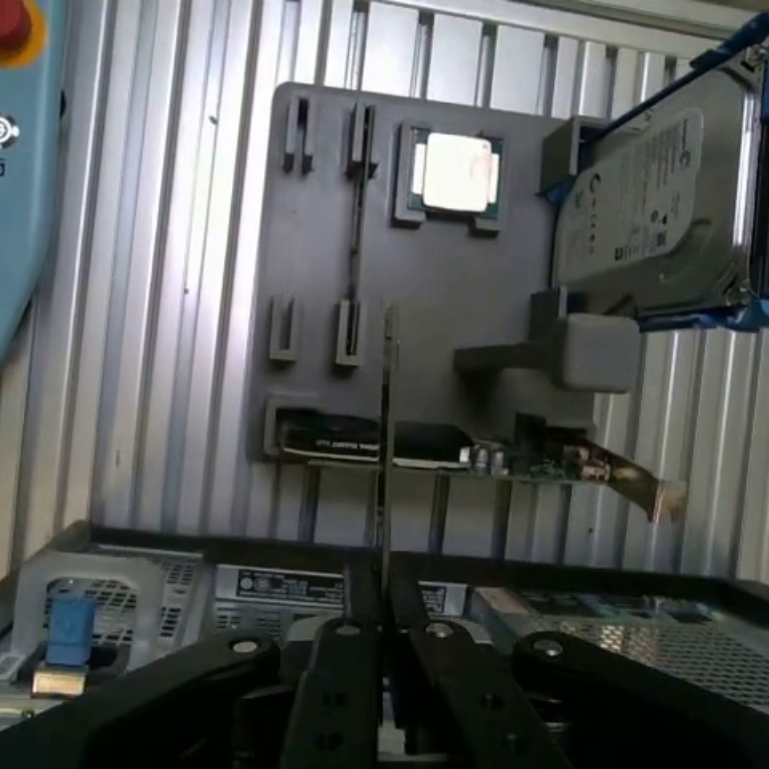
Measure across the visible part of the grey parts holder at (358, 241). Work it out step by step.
Physical size ≈ 17.7 cm
Opposite edges: (258, 271), (550, 244)
Size in pixels = √((550 − 258)² + (271 − 244)²) = 293 px
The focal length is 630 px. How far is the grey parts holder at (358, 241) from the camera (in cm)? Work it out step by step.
Depth = focal length × physical size ÷ size in pixels = 630 × 17.7 ÷ 293 = 38.1 cm
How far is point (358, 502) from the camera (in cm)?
37.4
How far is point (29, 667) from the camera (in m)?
0.21
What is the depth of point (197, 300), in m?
0.36
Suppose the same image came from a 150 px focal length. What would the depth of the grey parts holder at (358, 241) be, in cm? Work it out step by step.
Depth = focal length × physical size ÷ size in pixels = 150 × 17.7 ÷ 293 = 9.1 cm
